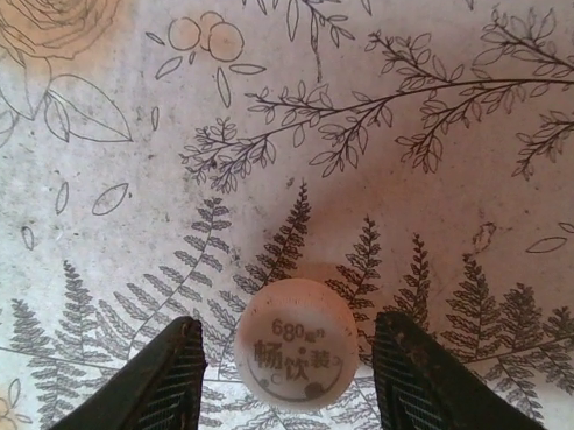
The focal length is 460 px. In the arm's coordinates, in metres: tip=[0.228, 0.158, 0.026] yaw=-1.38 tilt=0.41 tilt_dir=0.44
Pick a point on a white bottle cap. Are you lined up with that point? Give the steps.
White bottle cap: at (297, 338)
Where the gripper would land: (290, 334)
Gap right in the picture: about 0.001 m
Gap up in the picture: about -0.001 m
Picture right, in the arm's axes = (cos(yaw), sin(yaw)) = (cos(-1.38), sin(-1.38)) = (0.190, -0.982)
Picture up, in the arm's axes = (-sin(yaw), cos(yaw)) = (0.982, 0.190)
Move = gap right * picture right + gap up * picture up = 0.001 * (0.190, -0.982) + (-0.001) * (0.982, 0.190) = (-0.001, -0.001) m
New position = tip + move = (0.228, 0.158) + (-0.001, -0.001) = (0.227, 0.157) m
Distance to move = sqrt((-0.001)^2 + (-0.001)^2) = 0.001 m
Lined up (within 0.02 m)? 0.001 < 0.02, so yes
